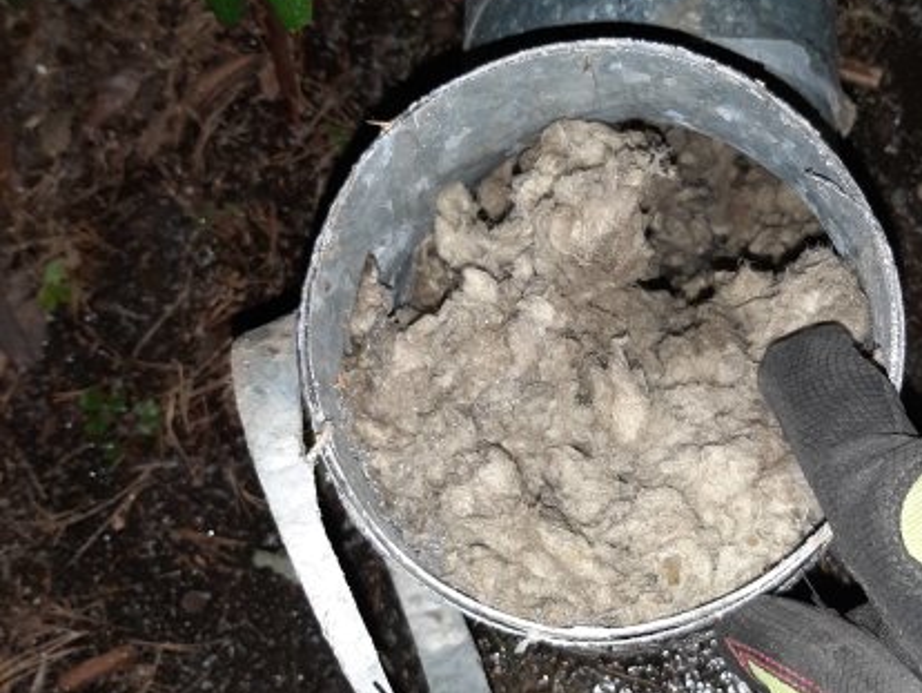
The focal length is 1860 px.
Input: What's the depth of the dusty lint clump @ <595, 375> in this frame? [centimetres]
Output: 49.0
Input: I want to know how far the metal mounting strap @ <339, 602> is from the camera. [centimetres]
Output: 47.8
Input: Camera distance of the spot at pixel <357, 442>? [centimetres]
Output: 49.6
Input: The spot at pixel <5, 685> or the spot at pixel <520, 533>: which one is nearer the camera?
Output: spot at pixel <520, 533>
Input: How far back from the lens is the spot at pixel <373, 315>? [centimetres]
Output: 50.7
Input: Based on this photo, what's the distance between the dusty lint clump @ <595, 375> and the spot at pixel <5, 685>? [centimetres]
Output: 27.2
